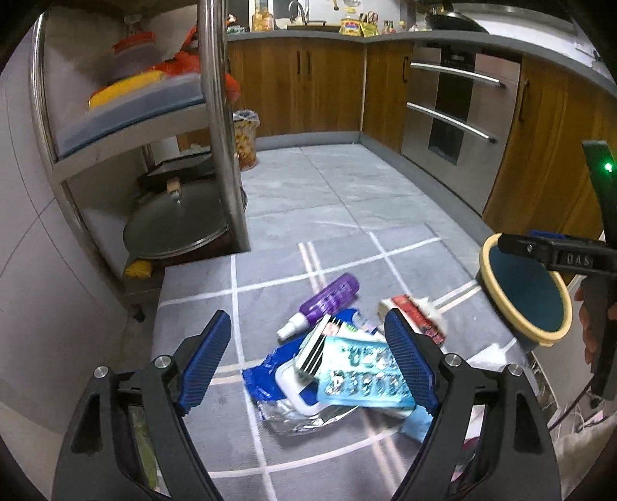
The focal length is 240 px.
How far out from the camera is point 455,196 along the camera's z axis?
0.827 m

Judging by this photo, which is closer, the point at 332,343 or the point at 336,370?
the point at 336,370

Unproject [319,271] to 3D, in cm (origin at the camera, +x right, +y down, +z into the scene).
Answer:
(2.1, 2.8, 36.2)

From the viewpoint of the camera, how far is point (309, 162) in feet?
4.158

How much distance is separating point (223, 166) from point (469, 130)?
809mm

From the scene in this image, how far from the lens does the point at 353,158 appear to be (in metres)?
1.316

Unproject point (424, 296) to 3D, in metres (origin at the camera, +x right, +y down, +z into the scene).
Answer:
(0.178, 0.066, 0.320)

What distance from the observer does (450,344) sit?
0.851 ft

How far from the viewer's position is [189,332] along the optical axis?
0.278m

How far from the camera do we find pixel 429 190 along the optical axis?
0.985m

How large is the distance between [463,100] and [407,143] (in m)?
0.445

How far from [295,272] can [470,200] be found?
0.796 m

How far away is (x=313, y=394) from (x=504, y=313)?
0.305 meters

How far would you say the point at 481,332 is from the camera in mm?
263

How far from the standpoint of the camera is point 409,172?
1102mm

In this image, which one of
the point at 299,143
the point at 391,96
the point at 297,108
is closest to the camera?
the point at 391,96

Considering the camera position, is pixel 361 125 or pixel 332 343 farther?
pixel 361 125
